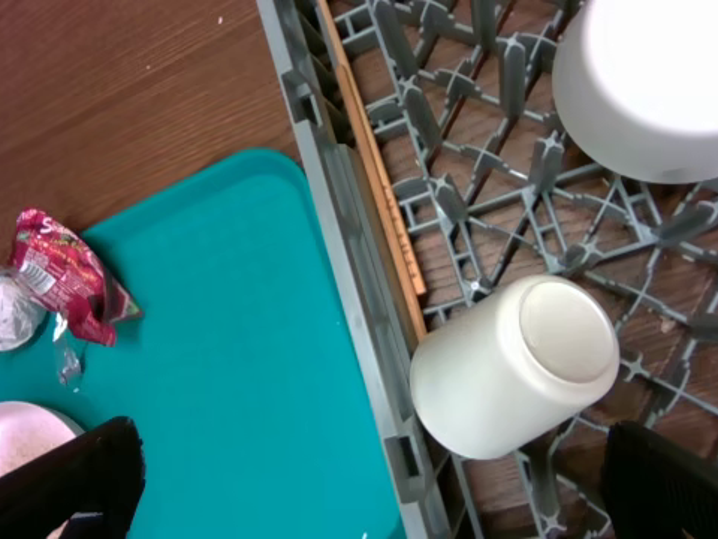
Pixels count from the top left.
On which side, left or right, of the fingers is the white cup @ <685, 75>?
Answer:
Right
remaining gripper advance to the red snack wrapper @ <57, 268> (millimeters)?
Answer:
271 mm
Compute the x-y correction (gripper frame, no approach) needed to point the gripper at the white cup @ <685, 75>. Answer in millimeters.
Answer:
133 mm right / 60 mm up
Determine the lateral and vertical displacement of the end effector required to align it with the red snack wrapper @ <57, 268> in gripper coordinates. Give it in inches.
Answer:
9.8 in left / 3.4 in down
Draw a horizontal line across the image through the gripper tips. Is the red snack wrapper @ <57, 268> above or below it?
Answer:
Above
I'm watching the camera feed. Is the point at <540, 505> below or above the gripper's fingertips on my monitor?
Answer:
Below
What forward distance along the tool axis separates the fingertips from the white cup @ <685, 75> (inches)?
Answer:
5.9 in
